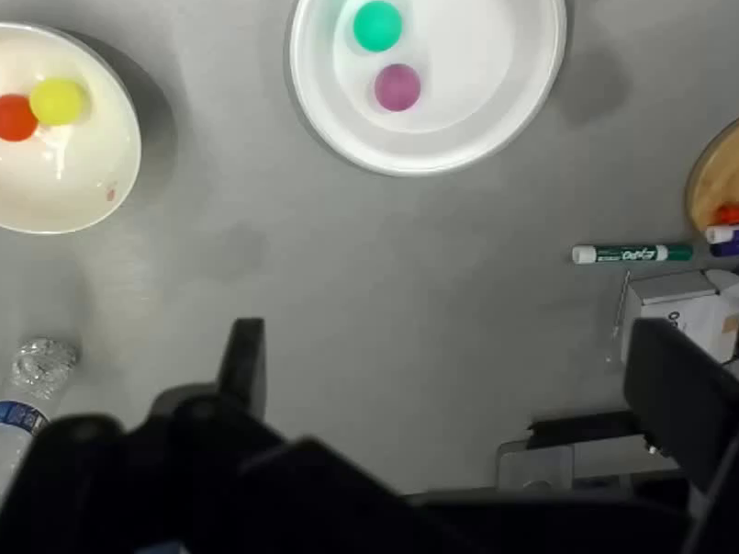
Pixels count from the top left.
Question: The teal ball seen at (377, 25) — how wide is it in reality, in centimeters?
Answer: I'd say 3.9 centimeters.

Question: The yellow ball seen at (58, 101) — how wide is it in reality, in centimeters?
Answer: I'd say 4.5 centimeters.

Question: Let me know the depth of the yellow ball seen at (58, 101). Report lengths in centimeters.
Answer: Somewhere near 53.5 centimeters.

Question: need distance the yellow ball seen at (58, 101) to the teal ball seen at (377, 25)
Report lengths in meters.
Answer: Somewhere around 0.260 meters.

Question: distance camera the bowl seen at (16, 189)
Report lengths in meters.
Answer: Approximately 0.584 meters.

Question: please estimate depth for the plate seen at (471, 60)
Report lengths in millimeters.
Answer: It's about 575 millimeters away.

